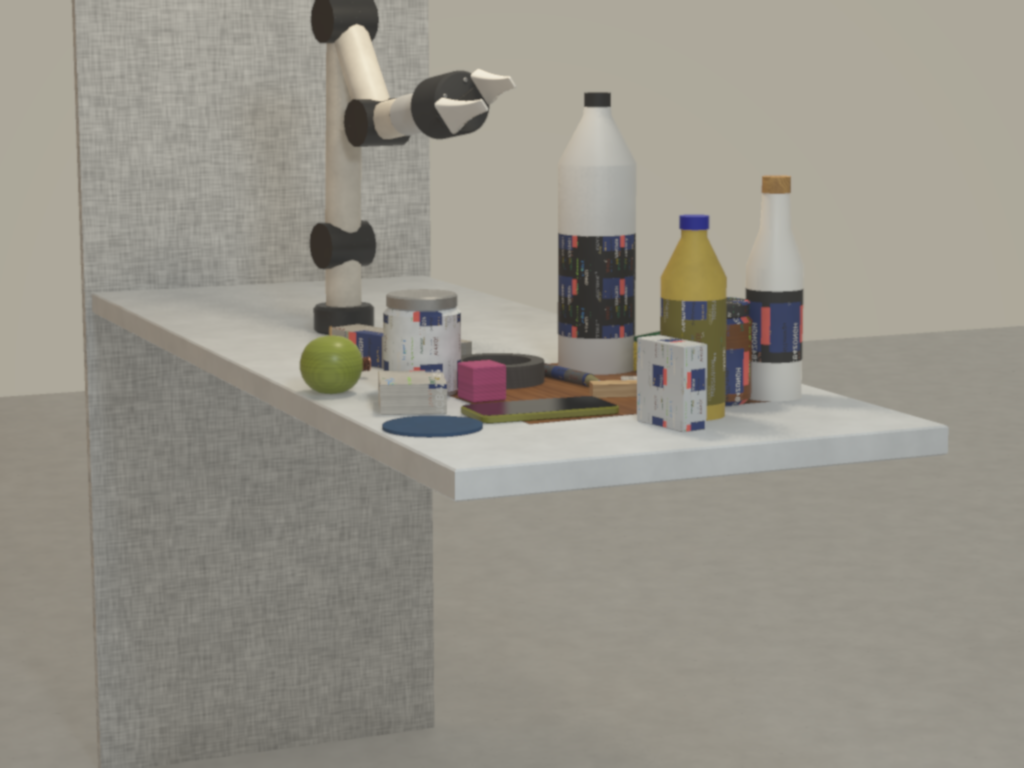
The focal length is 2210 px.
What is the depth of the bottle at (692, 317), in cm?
217.6
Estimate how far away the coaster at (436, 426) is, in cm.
214.4
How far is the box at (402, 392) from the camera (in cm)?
221.0
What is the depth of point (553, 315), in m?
2.96
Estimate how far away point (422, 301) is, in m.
2.29
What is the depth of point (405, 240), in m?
3.40
